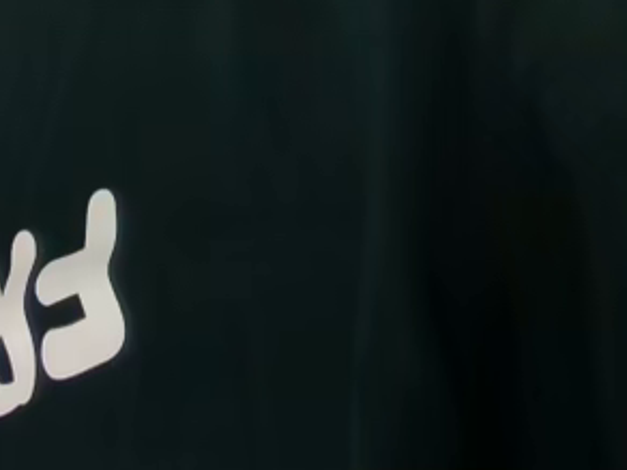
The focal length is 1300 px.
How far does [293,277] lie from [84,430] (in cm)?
8.1

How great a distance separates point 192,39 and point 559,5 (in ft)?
0.368

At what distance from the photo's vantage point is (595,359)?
235mm

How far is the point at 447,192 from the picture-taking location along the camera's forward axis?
26.2 cm

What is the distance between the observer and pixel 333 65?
0.952 feet

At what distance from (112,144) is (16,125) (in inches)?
1.93

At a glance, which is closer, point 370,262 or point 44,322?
point 370,262

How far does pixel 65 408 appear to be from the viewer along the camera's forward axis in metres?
0.346

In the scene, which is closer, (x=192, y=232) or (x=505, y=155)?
(x=505, y=155)

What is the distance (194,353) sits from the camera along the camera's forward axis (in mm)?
312

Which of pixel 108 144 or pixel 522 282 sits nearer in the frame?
pixel 522 282

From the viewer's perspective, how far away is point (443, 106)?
265 millimetres

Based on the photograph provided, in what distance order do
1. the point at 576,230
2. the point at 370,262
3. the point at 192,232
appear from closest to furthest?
the point at 576,230 → the point at 370,262 → the point at 192,232

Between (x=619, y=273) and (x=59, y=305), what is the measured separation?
0.172 meters

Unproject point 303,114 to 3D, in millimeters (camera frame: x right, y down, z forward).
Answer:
(-2, -27, 296)

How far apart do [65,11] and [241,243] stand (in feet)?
0.353

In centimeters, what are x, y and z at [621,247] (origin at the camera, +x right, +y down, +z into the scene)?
(5.6, 0.2, 23.4)

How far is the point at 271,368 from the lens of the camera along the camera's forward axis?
0.293 meters

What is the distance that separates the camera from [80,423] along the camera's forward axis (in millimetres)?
340

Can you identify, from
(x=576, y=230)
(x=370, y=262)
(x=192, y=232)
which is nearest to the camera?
(x=576, y=230)

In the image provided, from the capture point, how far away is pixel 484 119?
0.257 meters

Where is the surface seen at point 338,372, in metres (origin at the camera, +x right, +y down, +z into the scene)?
(0.005, 0.029, 0.279)
